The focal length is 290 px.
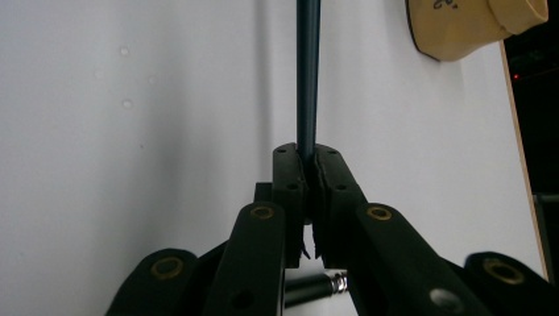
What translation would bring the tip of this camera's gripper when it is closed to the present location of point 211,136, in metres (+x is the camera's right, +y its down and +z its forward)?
(-0.040, -0.016, 0.019)

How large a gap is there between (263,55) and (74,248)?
0.121 meters

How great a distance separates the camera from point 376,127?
203mm

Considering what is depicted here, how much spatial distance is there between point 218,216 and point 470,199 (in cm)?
25.1

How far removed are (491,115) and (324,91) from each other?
0.265 metres

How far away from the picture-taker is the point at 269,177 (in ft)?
0.478

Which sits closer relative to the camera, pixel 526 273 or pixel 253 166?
pixel 526 273

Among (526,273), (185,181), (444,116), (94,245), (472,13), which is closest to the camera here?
(526,273)

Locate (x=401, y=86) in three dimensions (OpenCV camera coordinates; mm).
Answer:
(98, -57, 229)

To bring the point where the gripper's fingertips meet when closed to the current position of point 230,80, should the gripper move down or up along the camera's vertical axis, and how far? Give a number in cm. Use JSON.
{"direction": "up", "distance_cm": 4.5}

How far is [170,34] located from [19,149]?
7.3 centimetres

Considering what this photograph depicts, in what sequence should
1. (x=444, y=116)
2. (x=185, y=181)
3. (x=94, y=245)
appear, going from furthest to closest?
(x=444, y=116) > (x=185, y=181) > (x=94, y=245)

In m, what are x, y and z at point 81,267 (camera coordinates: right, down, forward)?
(-0.068, 0.038, 0.098)

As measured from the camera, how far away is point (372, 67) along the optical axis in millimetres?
211

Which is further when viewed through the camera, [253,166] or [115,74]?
[253,166]

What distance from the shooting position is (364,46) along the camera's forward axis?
20.9 centimetres

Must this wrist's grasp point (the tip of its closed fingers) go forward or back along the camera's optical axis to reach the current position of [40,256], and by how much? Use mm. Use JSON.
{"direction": "back", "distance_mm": 19}

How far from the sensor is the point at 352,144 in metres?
0.185

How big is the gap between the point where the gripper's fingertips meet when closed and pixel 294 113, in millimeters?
58

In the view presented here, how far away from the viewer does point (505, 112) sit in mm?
357

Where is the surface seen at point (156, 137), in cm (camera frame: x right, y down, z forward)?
(-5.1, -0.8, 11.8)

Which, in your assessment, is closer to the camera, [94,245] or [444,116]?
[94,245]

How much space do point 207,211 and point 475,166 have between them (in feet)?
0.921

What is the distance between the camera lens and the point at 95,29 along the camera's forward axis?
0.111 meters

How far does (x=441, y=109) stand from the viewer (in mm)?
262

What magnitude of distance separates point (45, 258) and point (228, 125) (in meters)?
0.084

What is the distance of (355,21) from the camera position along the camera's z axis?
207 millimetres
